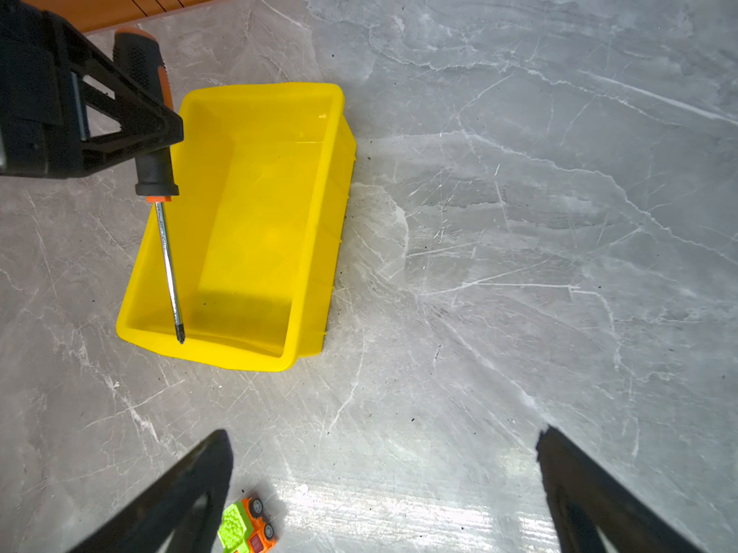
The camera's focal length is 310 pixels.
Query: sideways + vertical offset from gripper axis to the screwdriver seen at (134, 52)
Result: Left 0.157m / up 0.116m.
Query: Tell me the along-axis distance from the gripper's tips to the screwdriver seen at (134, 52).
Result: ~0.163m.
